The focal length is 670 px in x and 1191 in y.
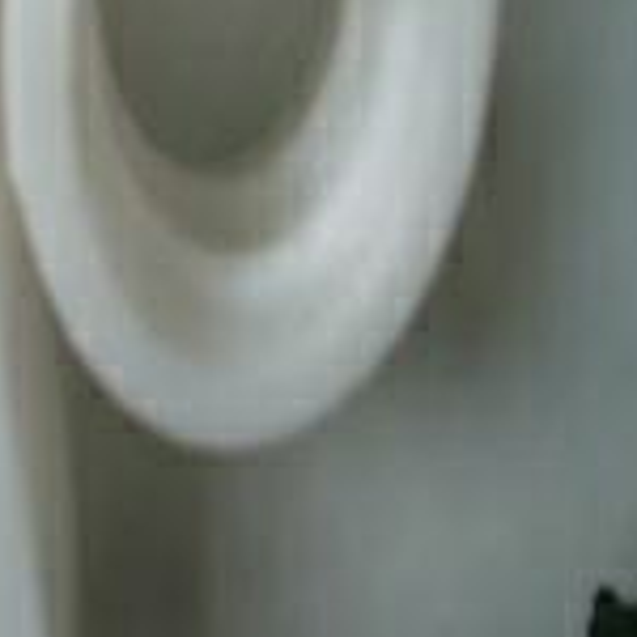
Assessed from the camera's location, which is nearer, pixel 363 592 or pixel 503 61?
pixel 503 61

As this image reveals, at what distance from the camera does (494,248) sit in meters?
0.094

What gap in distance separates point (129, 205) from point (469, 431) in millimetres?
55

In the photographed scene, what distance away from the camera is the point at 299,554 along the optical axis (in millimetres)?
100

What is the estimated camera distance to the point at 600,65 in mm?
88

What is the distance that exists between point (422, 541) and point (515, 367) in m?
0.021

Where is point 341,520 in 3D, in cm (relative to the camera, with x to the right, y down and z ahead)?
(0.3, 1.7, 10.1)

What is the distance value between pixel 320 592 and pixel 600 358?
1.84 inches

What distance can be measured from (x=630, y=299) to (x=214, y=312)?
63 millimetres

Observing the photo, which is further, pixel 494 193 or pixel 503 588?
pixel 503 588

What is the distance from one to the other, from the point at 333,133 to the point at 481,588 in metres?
0.056

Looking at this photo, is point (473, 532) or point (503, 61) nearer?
point (503, 61)

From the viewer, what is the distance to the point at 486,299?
3.80 inches

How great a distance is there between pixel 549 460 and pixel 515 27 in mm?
43

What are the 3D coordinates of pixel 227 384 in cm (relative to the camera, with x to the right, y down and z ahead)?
(-1.0, 0.4, 7.6)

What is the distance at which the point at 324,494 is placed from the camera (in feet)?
0.323

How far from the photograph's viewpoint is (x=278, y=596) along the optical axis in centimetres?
10.1

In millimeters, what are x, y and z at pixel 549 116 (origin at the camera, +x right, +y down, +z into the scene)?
(30, -15, 90)

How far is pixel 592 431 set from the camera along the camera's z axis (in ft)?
0.359

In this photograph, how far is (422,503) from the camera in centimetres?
10.4

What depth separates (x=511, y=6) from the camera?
0.083 meters
